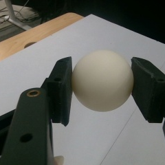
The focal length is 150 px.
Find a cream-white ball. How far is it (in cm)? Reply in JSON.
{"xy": [102, 80], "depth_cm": 9.6}
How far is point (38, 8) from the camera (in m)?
1.729
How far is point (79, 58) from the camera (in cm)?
36.7
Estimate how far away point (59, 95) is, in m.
0.080
